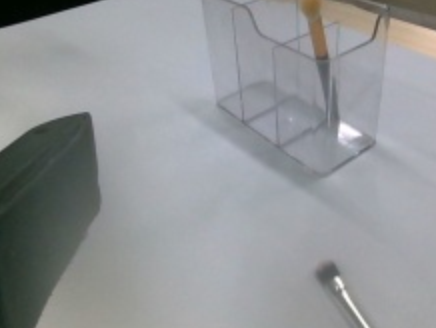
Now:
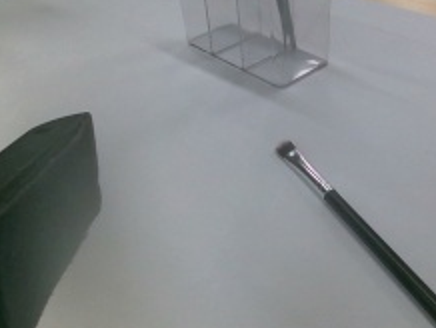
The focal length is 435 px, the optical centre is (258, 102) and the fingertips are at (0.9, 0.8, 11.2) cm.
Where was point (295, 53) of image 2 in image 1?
[338, 127]
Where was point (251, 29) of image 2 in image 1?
[287, 89]
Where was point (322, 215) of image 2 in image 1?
out of view
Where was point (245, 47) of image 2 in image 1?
[280, 114]
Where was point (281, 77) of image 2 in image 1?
[321, 160]
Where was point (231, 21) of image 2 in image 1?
[264, 77]
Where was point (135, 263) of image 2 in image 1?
out of view
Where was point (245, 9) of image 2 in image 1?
[282, 72]
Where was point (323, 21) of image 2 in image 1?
[373, 89]
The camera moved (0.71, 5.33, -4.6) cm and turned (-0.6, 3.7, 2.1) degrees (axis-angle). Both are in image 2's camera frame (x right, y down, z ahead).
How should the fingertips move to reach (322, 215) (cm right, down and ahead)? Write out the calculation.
In image 1: out of view, so can't triangulate
Estimated depth ~ 22.1 cm
Right of the camera = (x - centre x) * depth / focal length = (322 - 258) * 22.1 / 435 = 3.3 cm
Down from the camera = (y - centre y) * depth / focal length = (215 - 102) * 22.1 / 435 = 5.7 cm
From the fingertips = (right, down, depth) - fingertips = (3.3, 5.7, 22.1) - (0.9, 0.8, 11.2) = (2.4, 4.9, 10.9) cm
Would closing now pinch that exact spot? no
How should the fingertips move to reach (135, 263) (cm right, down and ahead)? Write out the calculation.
In image 1: out of view, so can't triangulate
Estimated depth ~ 20.4 cm
Right of the camera = (x - centre x) * depth / focal length = (135 - 258) * 20.4 / 435 = -5.8 cm
Down from the camera = (y - centre y) * depth / focal length = (263 - 102) * 20.4 / 435 = 7.6 cm
From the fingertips = (right, down, depth) - fingertips = (-5.8, 7.6, 20.4) - (0.9, 0.8, 11.2) = (-6.7, 6.8, 9.2) cm
Would closing now pinch that exact spot? no
